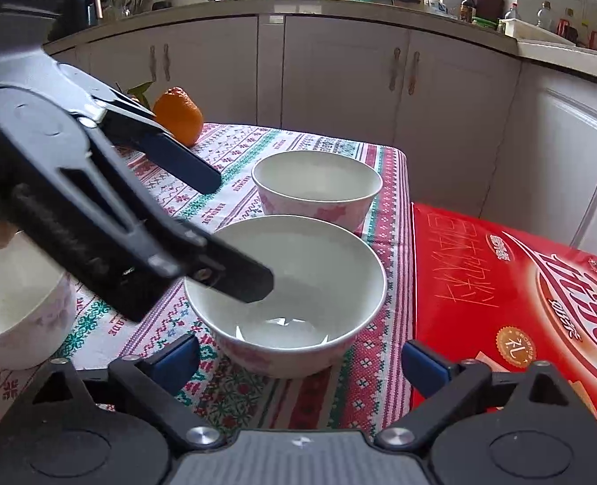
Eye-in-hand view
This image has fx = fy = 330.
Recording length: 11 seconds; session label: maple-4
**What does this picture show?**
Black gripper jaws reach around white bowls on a patterned tablecloth, with an orange fruit, a red package and kitchen cabinets also in view.

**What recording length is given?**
11 seconds

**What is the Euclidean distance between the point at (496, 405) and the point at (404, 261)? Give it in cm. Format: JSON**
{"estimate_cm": 20.4}

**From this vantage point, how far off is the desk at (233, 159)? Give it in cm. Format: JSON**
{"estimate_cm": 43.1}

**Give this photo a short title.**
Grippers and Bowls in a Kitchen

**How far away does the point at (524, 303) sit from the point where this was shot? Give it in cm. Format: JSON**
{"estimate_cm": 24.6}

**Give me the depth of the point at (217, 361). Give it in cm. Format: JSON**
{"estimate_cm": 18.2}

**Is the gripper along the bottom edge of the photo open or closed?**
It is open.

